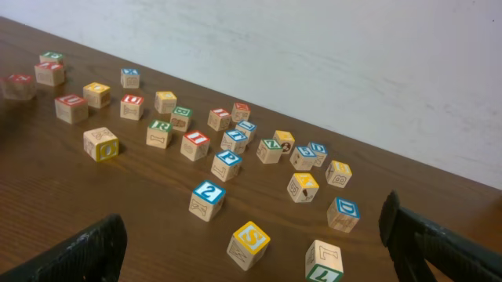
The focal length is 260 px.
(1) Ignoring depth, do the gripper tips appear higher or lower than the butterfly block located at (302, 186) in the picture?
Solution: lower
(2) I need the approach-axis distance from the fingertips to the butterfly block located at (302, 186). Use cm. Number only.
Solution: 22.3
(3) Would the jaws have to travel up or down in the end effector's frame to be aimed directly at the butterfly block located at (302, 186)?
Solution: down
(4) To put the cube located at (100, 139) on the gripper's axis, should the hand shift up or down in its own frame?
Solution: down
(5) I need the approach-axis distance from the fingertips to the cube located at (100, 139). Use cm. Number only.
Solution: 21.5
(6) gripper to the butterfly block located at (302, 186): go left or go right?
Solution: right
